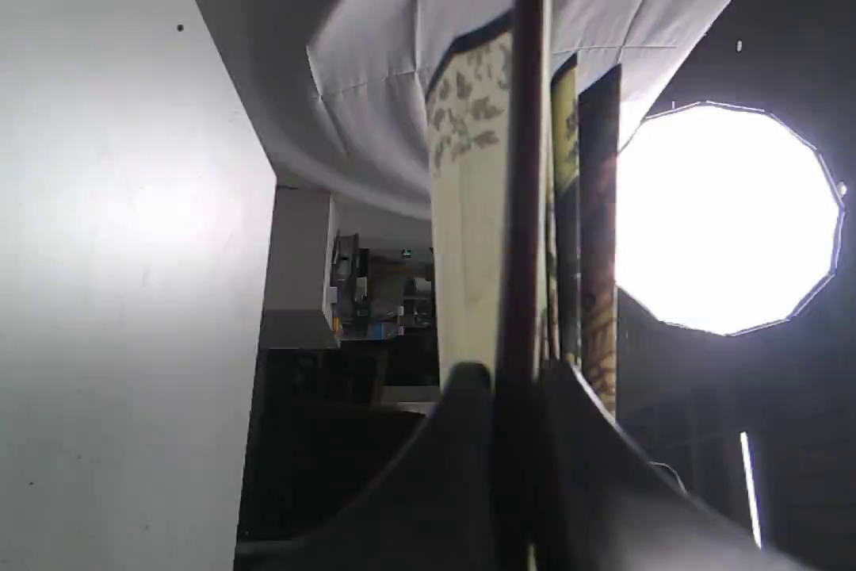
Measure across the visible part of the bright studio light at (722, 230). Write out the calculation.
True span ≈ 84.1 cm
Opposite edges: (708, 331), (741, 109)
Apparent span = √((741 - 708)² + (331 - 109)²) = 224 px
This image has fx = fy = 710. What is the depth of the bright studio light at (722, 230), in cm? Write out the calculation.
Distance from the camera = focal length · true span / apparent span = 710 · 84.1 / 224 = 266.6 cm
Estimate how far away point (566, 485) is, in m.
0.08
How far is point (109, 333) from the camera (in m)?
0.32
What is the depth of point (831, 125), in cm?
346.5
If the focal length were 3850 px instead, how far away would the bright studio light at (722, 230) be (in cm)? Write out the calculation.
Distance from the camera = focal length · true span / apparent span = 3850 · 84.1 / 224 = 1445.5 cm
